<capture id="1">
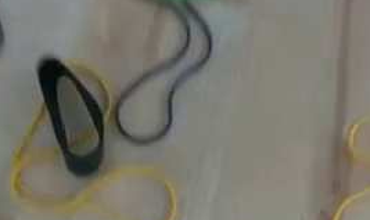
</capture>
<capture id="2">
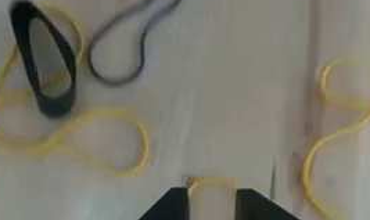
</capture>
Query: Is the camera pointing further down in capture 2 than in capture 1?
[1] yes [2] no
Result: 1
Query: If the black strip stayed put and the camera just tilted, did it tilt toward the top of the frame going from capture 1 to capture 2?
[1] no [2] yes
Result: 1
